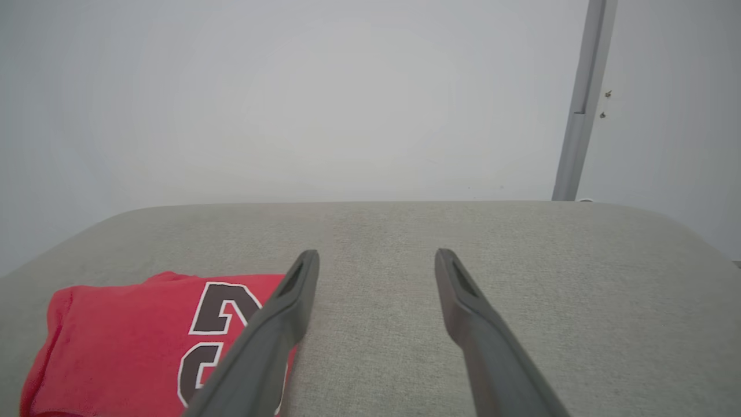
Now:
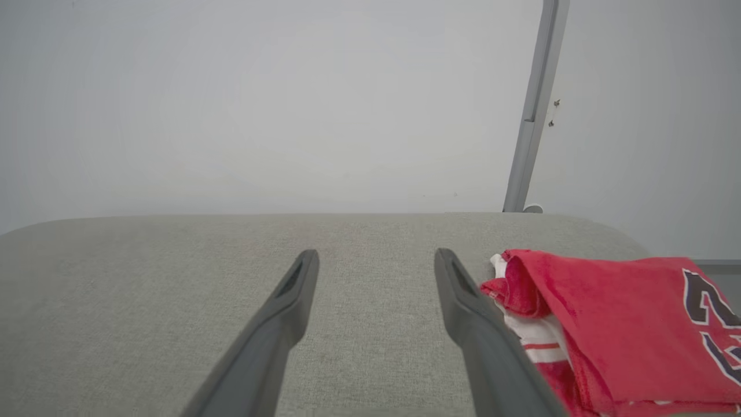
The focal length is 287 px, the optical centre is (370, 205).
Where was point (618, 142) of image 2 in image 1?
[678, 133]
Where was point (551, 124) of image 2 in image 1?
[602, 115]
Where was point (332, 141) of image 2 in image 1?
[381, 138]
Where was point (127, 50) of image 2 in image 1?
[212, 64]
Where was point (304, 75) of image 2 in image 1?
[358, 78]
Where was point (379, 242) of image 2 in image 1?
[425, 222]
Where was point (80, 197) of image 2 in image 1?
[168, 189]
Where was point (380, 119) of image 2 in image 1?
[426, 115]
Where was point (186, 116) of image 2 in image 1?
[257, 118]
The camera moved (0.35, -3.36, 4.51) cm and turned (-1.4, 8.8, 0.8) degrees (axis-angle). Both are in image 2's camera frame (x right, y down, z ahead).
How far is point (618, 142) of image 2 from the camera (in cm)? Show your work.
Match in image 1: (678, 133)
Lens distortion: too large to triangulate
Depth ~ 58.6 cm
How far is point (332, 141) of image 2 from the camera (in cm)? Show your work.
Match in image 1: (381, 138)
Lens distortion: small
Corrected for the turn = (381, 138) rotated by (1.4, -8.8, -0.8) degrees = (336, 130)
Parallax in y = 130 - 141 = -11 px
Pixels from centre = 130 - 205 = -75 px
Depth = (focal length * move down - pixels from centre * move ahead) / parallax = (287 * (-3.36) - (-75) * 4.51) / (-11) = (-964.32 - (-338.25)) / (-11) = -626.07 / (-11) = 56.9 cm
